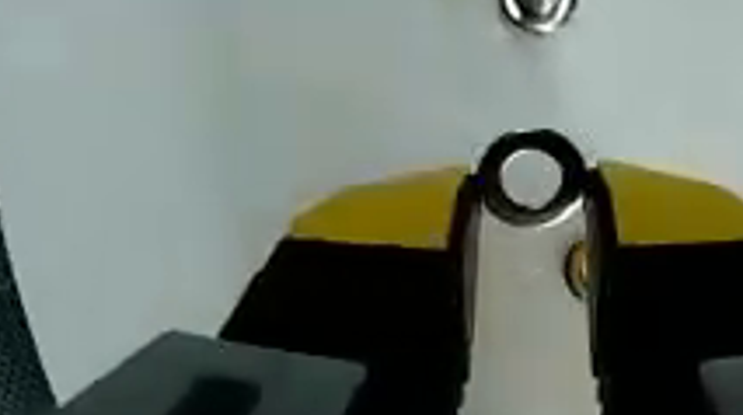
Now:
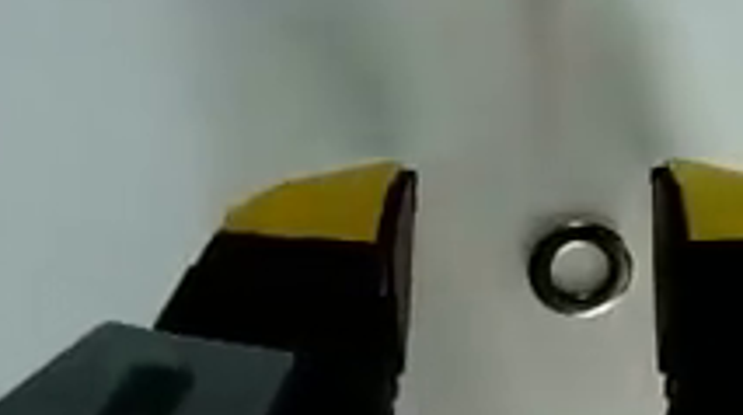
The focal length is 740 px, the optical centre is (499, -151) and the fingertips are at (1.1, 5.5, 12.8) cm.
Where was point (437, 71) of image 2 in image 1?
[477, 140]
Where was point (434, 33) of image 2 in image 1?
[471, 112]
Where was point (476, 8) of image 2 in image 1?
[499, 94]
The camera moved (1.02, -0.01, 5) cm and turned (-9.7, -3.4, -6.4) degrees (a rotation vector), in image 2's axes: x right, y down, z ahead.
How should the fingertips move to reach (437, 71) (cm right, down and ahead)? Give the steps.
Same point in image 1: (477, 140)
Lens distortion: too large to triangulate
Depth by eye ≈ 13.5 cm
Right of the camera ≈ -1.2 cm
Down from the camera ≈ 4.2 cm
Offset = (right, down, depth) - fingertips = (-1.2, 4.2, 13.5) - (1.1, 5.5, 12.8) = (-2.3, -1.3, 0.7) cm
Between the fingers? maybe
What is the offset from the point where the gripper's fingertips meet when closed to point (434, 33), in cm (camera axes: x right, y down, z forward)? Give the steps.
Same point in image 1: (471, 112)
Lens distortion: small
Without the rotation = (471, 112) rotated by (9.7, 3.4, 6.4) degrees = (494, -24)
Parallax in x = 494 - 434 = 60 px
Pixels from centre = 494 - 499 = -5 px
Depth = (focal length * move right - pixels from centre * move ahead) / parallax = (740 * 1.02 - (-5) * 5) / 60 = (754.8 - (-25)) / 60 = 779.8 / 60 = 13.0 cm
Right of the camera = (x - centre x) * depth / focal length = (434 - 499) * 13.0 / 740 = -1.1 cm
Down from the camera = (y - centre y) * depth / focal length = (33 - (-151)) * 13.0 / 740 = 3.2 cm
Offset = (right, down, depth) - fingertips = (-1.1, 3.2, 13.0) - (1.1, 5.5, 12.8) = (-2.2, -2.3, 0.2) cm
Between the fingers? no
